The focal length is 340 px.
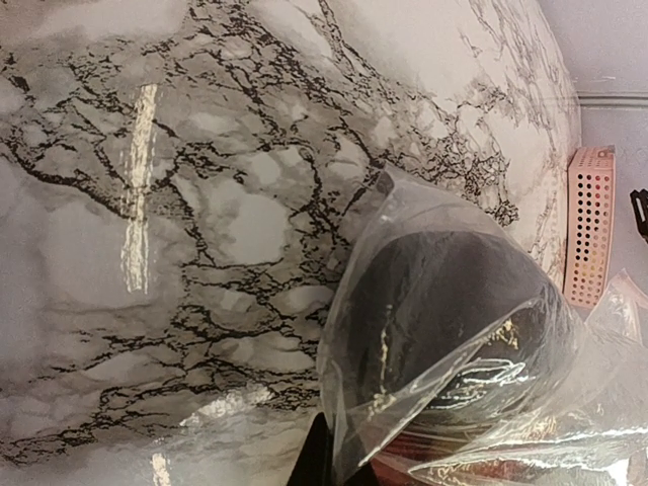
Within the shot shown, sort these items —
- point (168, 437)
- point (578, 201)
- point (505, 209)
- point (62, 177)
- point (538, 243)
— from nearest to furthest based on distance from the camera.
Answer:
point (62, 177)
point (168, 437)
point (505, 209)
point (538, 243)
point (578, 201)

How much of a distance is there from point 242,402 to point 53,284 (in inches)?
2.70

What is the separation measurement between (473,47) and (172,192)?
208 millimetres

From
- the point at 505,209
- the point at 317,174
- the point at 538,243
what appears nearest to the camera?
the point at 317,174

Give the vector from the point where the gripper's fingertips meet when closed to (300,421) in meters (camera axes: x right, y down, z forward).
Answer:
(-0.013, 0.014, 0.028)

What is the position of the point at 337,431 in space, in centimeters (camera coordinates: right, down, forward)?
(0.2, 4.7, 8.0)

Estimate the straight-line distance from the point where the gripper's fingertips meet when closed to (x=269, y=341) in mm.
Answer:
34

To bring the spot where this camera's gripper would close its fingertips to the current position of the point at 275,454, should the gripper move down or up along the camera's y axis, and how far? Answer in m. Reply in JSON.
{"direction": "down", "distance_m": 0.025}

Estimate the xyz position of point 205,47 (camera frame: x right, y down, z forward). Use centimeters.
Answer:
(-3.5, -5.6, 7.8)

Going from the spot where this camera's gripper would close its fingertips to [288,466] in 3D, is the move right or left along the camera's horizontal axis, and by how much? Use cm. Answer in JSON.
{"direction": "left", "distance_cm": 1.8}

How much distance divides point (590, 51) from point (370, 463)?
0.722 meters

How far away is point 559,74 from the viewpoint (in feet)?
1.355

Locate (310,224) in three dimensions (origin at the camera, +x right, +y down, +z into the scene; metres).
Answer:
(-0.007, -0.008, 0.113)

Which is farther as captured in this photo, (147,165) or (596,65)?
(596,65)

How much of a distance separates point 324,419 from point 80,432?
0.069 m

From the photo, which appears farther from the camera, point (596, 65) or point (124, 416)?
point (596, 65)

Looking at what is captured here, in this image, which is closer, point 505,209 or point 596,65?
point 505,209

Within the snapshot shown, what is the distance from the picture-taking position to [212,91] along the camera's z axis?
83 millimetres

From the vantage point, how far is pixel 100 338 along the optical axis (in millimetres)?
70

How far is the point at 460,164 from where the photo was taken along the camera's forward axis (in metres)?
0.180

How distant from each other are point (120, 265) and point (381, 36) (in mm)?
130

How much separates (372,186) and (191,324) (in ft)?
0.272

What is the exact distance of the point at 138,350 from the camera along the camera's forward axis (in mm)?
78

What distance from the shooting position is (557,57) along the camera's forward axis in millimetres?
408

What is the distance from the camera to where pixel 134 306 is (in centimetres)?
7.6

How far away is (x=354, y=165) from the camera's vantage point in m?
0.124

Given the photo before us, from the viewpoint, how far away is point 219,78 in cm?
8.3
